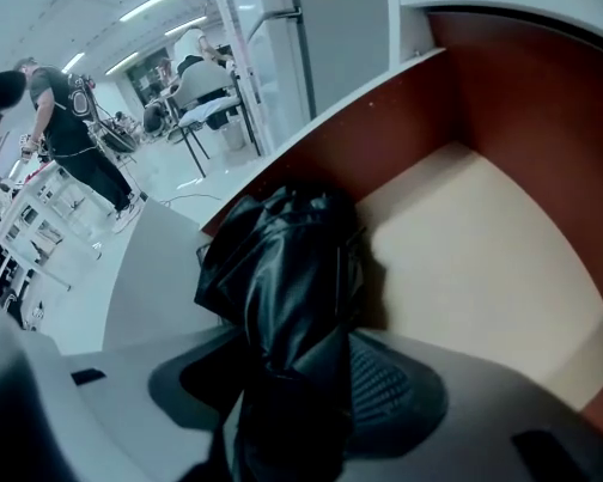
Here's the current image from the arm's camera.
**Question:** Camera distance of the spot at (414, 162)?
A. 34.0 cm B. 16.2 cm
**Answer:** B

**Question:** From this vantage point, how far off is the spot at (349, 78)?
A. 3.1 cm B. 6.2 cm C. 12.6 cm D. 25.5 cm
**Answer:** D

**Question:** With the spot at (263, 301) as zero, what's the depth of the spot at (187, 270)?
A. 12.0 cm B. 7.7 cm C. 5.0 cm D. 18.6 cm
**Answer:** C

